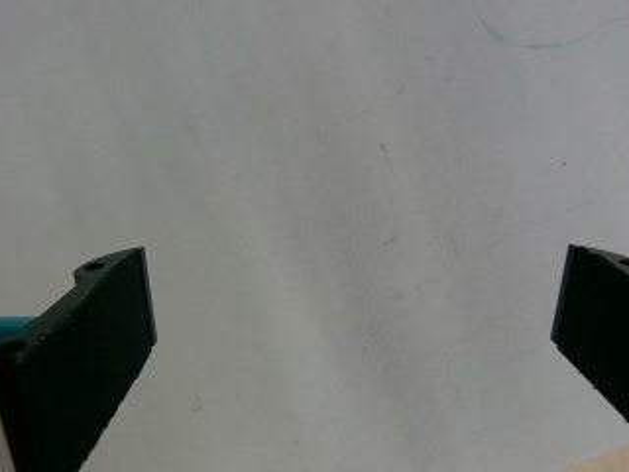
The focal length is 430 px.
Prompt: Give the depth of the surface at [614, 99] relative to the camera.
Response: 7.8 in

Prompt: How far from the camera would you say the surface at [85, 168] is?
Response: 8.1 in

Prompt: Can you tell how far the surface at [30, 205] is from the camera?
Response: 8.2 in

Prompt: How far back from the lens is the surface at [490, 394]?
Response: 8.3 in

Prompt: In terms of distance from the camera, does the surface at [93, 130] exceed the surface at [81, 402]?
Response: Yes

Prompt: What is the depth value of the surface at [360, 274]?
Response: 8.1 in

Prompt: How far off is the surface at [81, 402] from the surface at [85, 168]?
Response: 6.5 in

